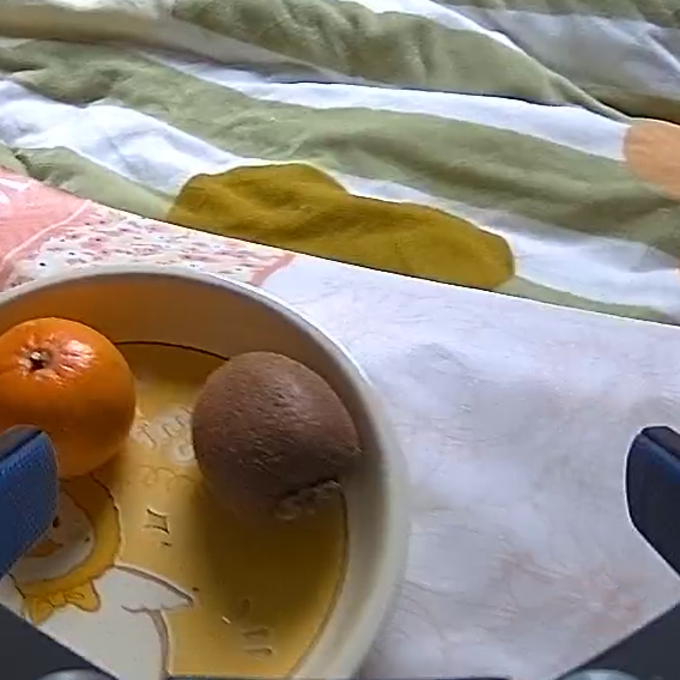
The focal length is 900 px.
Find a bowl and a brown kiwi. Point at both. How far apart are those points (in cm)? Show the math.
Bowl: pixel (177, 322), depth ≈ 33.6 cm
Brown kiwi: pixel (277, 441), depth ≈ 26.8 cm
Difference across the image ≈ 5.1 cm
Depth difference = 33.6 - 26.8 = 6.8 cm
Total distance = √(difference across the image² + depth difference²) = √(5.1² + 6.8²) = 8.5 cm
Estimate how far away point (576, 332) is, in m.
0.358
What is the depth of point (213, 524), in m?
0.290
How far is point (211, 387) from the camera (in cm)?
29.2
